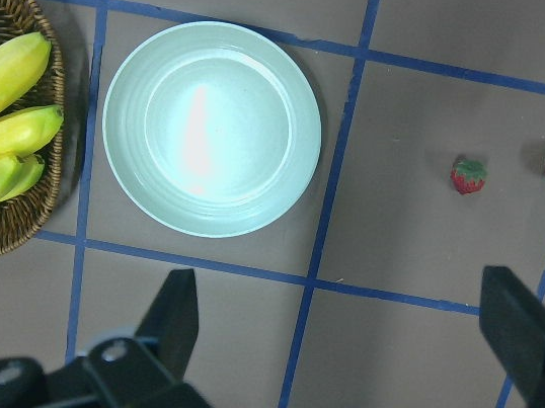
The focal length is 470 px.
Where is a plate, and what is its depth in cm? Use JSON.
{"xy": [211, 118], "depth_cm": 44.2}
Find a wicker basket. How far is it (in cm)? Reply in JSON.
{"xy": [8, 10], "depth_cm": 41.3}
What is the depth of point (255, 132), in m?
0.444
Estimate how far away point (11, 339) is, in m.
0.507
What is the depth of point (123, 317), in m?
0.500
